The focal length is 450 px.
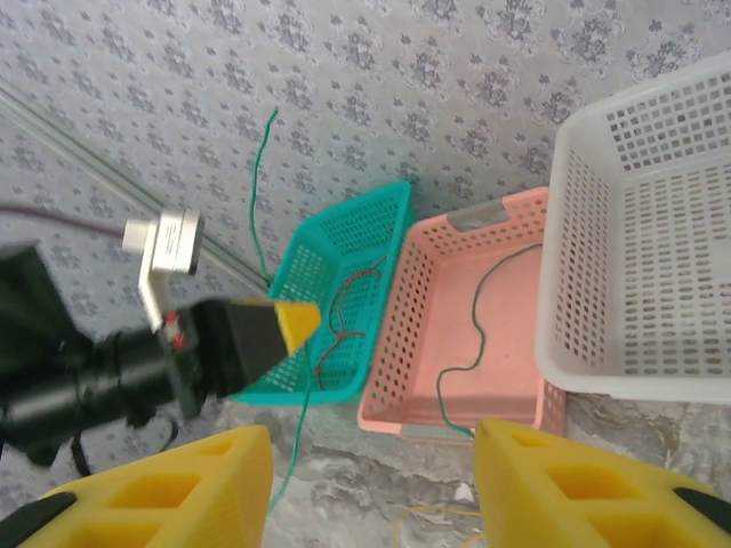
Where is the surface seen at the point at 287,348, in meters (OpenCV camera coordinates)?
(-0.054, 0.050, 0.299)

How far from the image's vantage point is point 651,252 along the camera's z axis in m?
0.474

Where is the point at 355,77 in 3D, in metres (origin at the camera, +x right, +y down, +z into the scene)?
(-0.015, -0.260, 0.584)

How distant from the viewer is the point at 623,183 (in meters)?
0.541

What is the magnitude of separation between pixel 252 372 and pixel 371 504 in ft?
1.064

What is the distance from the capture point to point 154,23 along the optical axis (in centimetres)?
57.9

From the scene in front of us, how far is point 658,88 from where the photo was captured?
468 mm

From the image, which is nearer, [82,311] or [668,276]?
[668,276]

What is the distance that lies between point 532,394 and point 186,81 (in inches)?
24.57

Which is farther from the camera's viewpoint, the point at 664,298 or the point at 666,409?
the point at 664,298

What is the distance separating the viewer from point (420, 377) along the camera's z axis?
0.581 metres

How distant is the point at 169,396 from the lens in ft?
0.904

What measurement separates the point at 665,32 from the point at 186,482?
1.958ft

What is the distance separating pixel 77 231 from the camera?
30.61 inches

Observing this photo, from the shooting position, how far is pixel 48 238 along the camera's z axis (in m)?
0.741

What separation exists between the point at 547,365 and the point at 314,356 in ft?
1.460

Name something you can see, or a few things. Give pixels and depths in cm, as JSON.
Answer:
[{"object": "teal basket", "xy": [299, 275], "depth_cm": 78.6}]

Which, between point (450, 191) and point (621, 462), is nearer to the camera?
point (621, 462)
